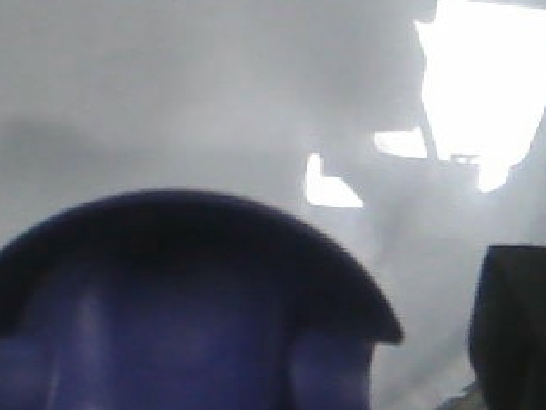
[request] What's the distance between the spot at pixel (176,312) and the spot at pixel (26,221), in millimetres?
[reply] 57 mm
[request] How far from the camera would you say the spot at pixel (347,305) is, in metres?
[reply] 0.110 m
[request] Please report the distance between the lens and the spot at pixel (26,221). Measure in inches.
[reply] 6.4 in
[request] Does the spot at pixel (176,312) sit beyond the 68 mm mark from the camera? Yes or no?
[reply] yes
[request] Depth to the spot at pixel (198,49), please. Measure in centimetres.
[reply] 14.9 cm
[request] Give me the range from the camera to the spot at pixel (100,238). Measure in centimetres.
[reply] 10.7 cm
